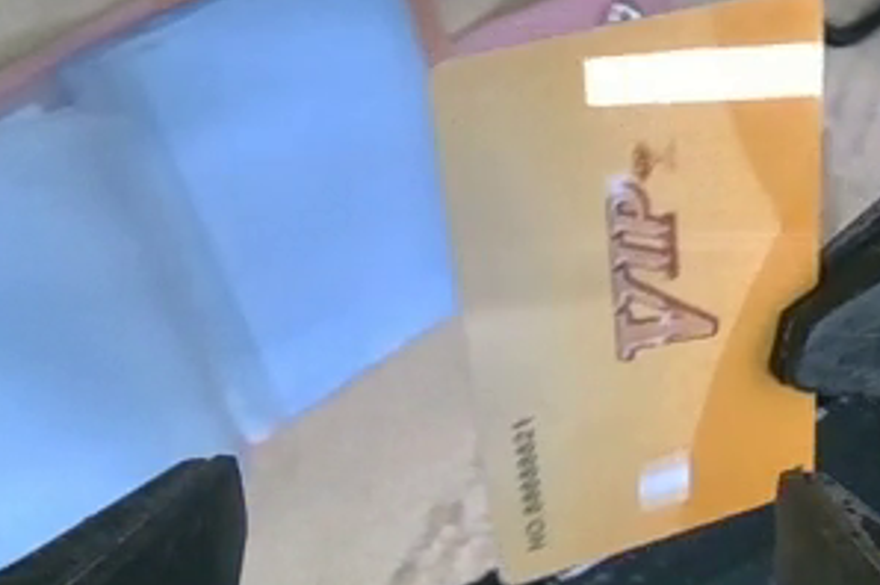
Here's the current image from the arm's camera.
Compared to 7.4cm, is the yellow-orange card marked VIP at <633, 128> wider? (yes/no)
No.

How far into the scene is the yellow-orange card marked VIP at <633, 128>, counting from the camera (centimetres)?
About 16.4cm.

